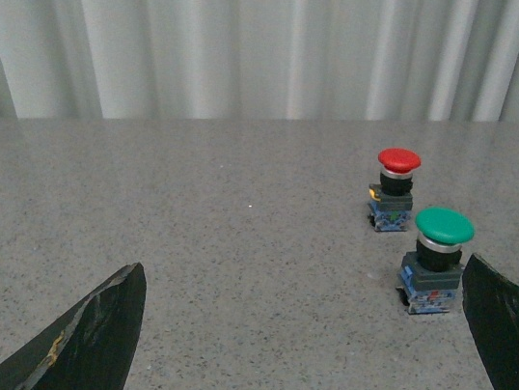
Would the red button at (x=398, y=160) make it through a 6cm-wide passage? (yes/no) yes
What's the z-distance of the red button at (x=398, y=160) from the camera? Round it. 35cm
